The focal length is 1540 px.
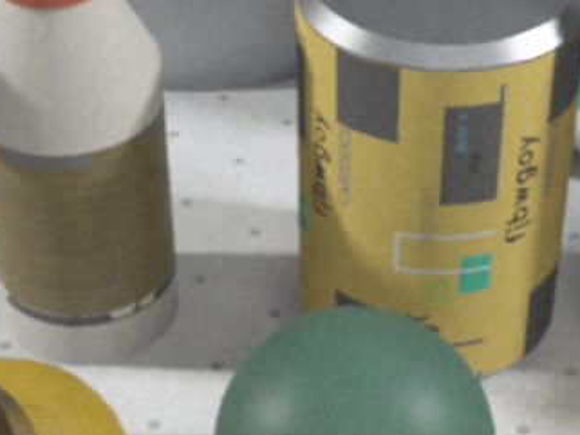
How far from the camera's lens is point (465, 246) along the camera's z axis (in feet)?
1.293

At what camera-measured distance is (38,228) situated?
1.338ft

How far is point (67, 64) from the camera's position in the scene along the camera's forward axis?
1.256 ft

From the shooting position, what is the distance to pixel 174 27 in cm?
53.1

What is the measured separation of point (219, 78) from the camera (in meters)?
0.545

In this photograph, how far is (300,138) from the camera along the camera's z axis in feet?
1.340
